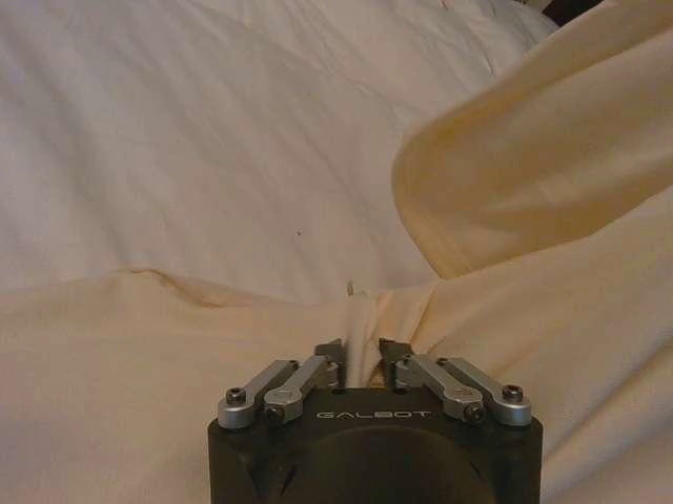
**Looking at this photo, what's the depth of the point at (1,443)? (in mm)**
160

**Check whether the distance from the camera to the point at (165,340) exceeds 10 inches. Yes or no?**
no

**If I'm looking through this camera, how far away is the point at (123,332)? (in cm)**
20.7

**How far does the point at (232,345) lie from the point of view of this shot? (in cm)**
22.6

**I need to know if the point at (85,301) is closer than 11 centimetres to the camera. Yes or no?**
no

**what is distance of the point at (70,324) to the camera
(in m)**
0.193

